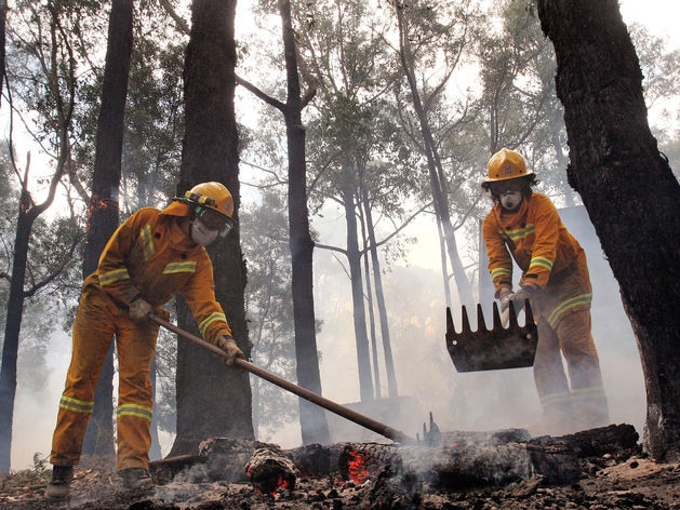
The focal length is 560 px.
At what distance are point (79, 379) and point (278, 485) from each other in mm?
1643

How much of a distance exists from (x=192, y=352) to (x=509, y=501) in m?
3.29

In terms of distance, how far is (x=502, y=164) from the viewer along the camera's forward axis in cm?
468

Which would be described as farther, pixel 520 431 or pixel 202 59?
pixel 202 59

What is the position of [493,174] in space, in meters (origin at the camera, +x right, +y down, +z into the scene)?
(1.30, -0.68, 4.72)

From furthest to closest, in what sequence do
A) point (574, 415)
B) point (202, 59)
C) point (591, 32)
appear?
point (202, 59), point (574, 415), point (591, 32)

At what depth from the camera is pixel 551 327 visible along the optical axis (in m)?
4.82

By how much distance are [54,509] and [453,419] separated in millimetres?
16238

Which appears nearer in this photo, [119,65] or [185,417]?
[185,417]

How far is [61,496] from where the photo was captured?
149 inches

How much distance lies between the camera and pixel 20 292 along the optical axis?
38.6 feet

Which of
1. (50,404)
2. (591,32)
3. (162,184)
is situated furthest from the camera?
(50,404)

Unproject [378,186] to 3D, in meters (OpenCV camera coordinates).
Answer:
(1.74, -3.06, 25.06)

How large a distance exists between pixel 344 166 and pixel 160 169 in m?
7.77

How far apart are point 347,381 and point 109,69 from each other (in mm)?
60843

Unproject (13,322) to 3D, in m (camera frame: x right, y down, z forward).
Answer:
(-6.63, 1.37, 11.69)

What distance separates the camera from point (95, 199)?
27.9 feet

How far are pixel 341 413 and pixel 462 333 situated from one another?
969 millimetres

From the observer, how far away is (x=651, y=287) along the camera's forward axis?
2991 millimetres

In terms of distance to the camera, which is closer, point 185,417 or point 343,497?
point 343,497

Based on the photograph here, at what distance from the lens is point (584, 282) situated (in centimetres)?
461

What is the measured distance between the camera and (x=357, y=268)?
22286 millimetres

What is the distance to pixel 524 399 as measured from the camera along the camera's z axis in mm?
15491
